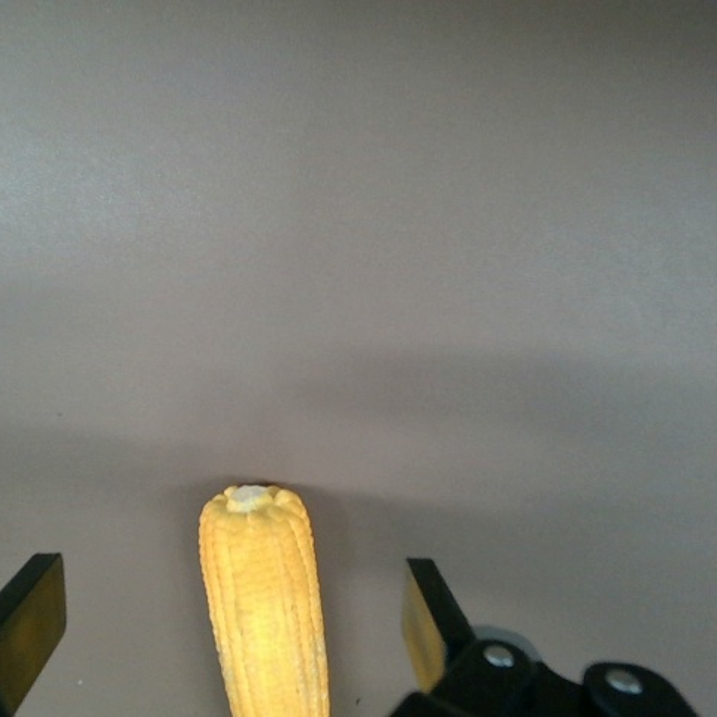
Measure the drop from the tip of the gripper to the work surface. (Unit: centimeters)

11.7

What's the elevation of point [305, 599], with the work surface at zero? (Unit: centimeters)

3.7

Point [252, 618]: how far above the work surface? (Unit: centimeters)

4.5

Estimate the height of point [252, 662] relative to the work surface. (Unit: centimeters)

4.4

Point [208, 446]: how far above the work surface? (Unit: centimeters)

0.0

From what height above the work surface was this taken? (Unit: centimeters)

27.0

